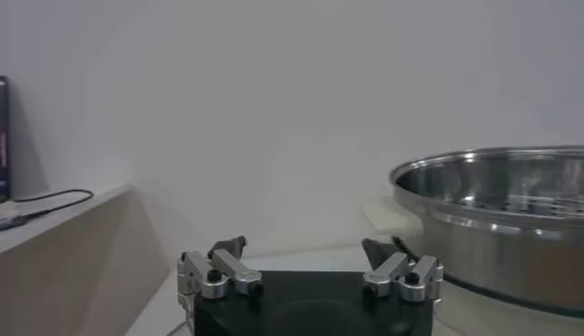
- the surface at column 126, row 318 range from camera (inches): 28.8
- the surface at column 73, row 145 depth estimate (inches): 26.1
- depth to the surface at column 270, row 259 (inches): 25.7
